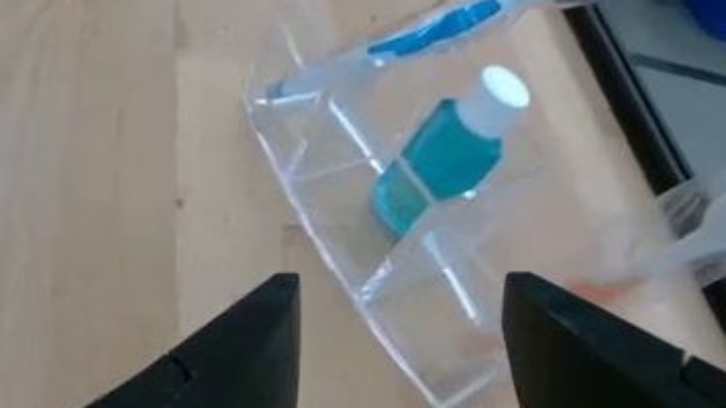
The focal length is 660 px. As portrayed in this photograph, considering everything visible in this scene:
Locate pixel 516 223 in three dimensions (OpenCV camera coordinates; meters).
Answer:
(0.083, 0.010, 0.361)

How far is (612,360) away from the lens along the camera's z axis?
2.94 inches

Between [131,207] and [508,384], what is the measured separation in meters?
0.183

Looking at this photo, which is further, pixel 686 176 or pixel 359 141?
pixel 686 176

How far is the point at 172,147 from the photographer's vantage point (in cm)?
30.0

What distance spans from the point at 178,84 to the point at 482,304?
18.4 centimetres

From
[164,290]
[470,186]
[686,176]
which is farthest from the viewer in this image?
[686,176]

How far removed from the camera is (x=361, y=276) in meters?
0.302

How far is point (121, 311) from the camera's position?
0.248 metres

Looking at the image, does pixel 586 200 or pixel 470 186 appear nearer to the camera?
pixel 470 186

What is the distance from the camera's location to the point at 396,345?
0.288 meters

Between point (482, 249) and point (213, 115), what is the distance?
151mm

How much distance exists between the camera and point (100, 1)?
333 mm

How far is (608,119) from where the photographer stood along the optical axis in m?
0.459

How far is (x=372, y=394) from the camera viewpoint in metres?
0.270

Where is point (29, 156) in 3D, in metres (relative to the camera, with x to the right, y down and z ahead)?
(-0.140, -0.020, 0.269)

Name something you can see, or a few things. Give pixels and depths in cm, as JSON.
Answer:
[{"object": "blue-white toothbrush", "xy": [519, 1], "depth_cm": 27.1}, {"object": "teal toothpaste tube", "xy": [441, 160], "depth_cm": 28.0}]

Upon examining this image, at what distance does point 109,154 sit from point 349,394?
0.146 m
